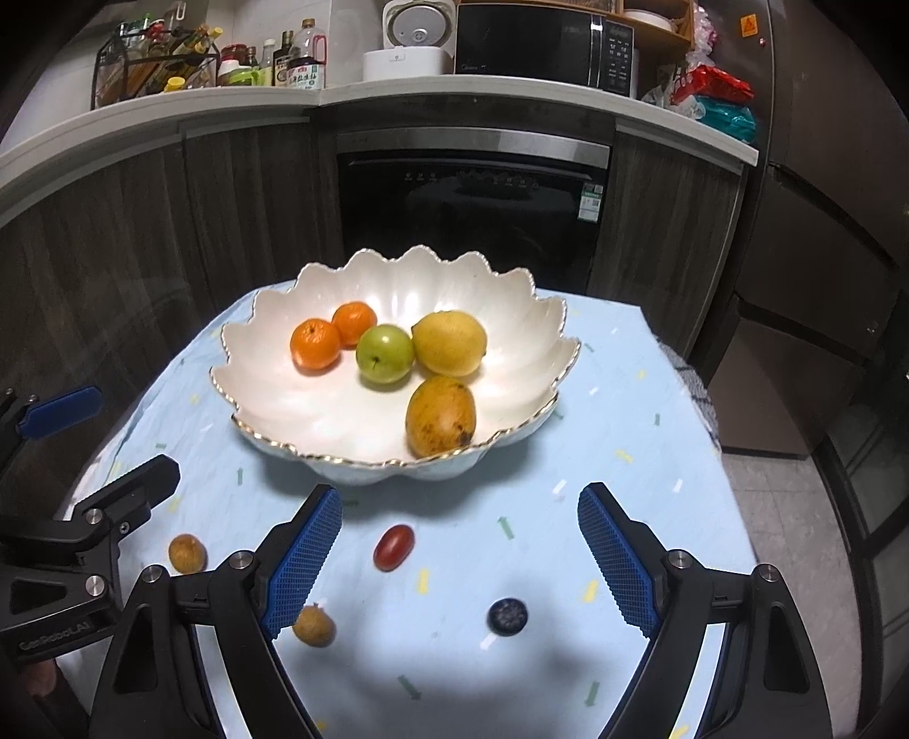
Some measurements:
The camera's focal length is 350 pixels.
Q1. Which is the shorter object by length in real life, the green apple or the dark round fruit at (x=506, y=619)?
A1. dark round fruit

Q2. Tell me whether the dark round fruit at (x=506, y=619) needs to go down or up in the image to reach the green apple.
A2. up

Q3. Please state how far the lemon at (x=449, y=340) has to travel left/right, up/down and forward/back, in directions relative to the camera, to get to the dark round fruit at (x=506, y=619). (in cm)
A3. 3.2 to the right, 15.5 down, 11.6 back

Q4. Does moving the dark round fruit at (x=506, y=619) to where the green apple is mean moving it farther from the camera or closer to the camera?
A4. farther

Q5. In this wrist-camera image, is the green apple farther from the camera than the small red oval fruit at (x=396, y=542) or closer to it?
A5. farther

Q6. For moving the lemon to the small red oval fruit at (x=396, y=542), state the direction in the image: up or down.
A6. down

